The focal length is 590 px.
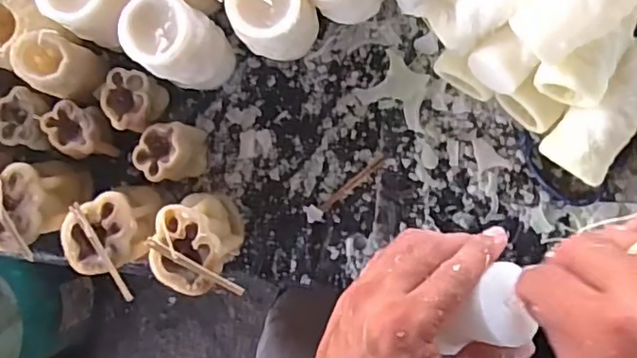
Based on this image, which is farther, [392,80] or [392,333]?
[392,80]

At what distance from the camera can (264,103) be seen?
56.0 centimetres

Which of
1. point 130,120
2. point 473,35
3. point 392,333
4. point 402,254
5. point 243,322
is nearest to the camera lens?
point 392,333

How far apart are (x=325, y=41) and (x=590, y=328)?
37.1 centimetres

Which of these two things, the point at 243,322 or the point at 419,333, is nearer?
the point at 419,333

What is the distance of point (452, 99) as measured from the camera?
530 millimetres

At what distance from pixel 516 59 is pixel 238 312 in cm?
93.9

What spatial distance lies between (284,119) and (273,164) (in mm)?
44

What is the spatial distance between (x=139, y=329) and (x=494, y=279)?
1.096 m

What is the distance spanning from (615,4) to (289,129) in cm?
29.4

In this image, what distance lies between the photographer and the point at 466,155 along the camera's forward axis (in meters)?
0.526

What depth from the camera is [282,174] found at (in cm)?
55.3

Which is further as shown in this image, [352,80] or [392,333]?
[352,80]

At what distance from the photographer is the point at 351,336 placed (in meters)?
0.316

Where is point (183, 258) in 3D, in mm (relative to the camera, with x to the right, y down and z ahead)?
(-107, 62, 486)

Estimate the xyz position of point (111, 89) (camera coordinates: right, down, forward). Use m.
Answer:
(-0.180, -0.079, 0.519)

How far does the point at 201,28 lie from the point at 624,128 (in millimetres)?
339

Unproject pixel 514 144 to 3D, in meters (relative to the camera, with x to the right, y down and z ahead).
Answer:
(0.173, -0.031, 0.515)

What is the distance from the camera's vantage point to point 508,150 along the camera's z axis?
0.518m

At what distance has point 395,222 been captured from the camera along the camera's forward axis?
0.537 metres

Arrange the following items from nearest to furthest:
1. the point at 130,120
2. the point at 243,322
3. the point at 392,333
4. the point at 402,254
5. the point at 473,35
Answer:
the point at 392,333
the point at 402,254
the point at 473,35
the point at 130,120
the point at 243,322

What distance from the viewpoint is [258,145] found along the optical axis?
55.4 centimetres

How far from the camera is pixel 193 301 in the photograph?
1280mm
